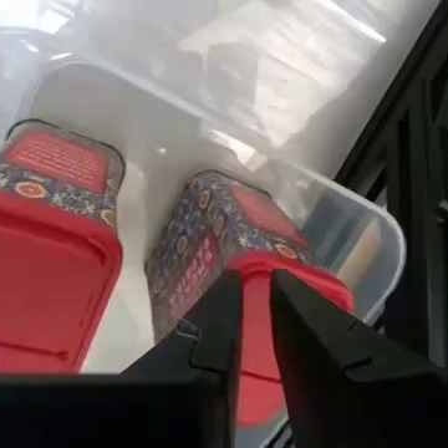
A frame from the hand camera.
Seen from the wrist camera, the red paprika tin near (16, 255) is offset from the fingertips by 6.3 cm to the left.
